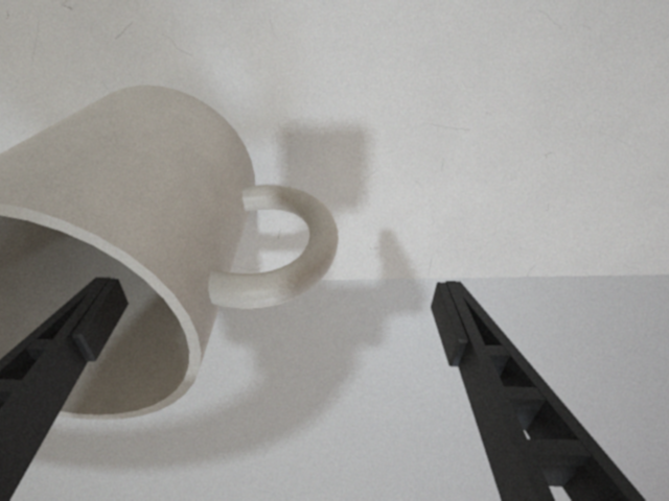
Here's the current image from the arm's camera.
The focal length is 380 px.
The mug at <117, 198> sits 0.087 m from the camera.
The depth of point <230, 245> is 0.127 m.
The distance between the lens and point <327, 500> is 0.380 m.
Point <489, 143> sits 0.166 m from the camera.
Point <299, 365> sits 0.254 m from the camera.
